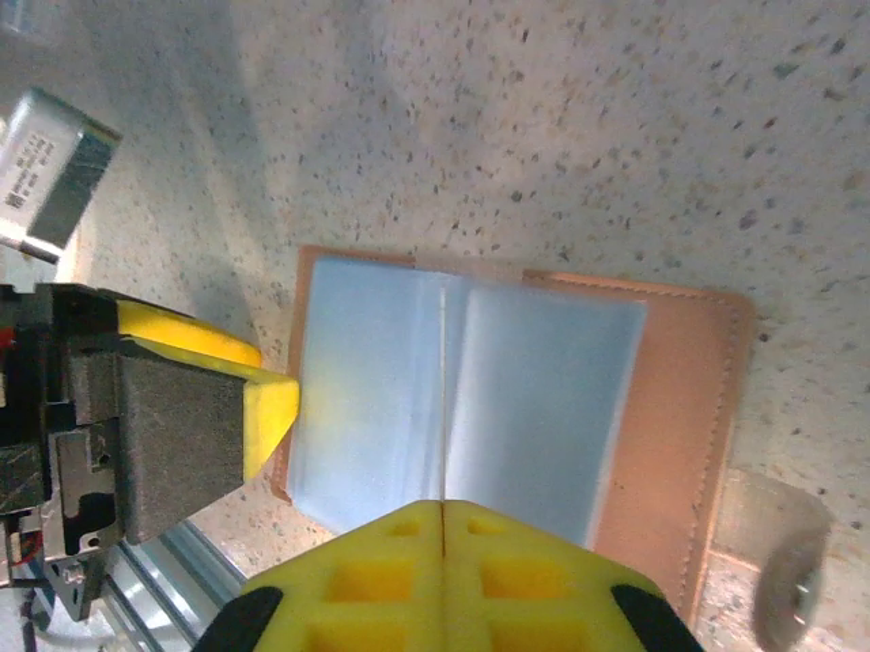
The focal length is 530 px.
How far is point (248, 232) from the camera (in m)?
0.241
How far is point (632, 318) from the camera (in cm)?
13.4
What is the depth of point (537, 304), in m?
0.146
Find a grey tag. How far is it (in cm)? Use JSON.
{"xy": [41, 158], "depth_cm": 14.8}
